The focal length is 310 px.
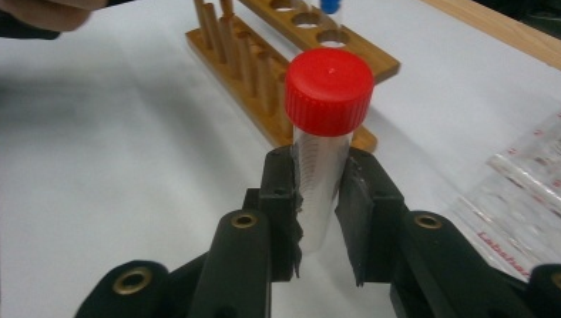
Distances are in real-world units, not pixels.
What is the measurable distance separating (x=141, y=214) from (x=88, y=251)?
4.0cm

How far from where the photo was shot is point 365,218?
7.4 centimetres

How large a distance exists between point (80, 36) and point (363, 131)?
1.203ft

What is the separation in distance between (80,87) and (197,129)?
0.147 m

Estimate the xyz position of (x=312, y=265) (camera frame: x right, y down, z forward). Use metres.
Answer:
(0.021, 0.069, 0.199)

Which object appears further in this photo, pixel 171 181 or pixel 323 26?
pixel 171 181

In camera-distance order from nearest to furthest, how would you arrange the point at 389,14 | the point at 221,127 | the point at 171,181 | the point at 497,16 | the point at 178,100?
the point at 171,181, the point at 221,127, the point at 178,100, the point at 389,14, the point at 497,16

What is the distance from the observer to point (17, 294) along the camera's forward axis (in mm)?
197

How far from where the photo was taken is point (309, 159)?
0.076 meters

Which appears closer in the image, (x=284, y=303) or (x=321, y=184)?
(x=321, y=184)

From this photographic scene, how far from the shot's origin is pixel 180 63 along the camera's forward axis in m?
0.340

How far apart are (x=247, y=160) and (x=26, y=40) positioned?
345 millimetres

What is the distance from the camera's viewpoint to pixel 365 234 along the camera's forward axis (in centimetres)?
7.5

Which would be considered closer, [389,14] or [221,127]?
[221,127]

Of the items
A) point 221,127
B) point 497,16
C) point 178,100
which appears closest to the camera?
point 221,127

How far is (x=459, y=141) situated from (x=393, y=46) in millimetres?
145

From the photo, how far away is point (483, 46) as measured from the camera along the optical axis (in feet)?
1.112

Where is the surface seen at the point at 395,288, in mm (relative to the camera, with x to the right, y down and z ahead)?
(28, 32, 75)

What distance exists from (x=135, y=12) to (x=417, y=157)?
0.399m

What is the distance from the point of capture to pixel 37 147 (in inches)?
10.79

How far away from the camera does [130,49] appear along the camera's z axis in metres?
0.362

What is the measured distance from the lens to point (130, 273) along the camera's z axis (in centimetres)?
5.7

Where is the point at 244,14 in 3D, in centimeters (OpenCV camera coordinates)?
(-4.7, -18.6, 40.0)
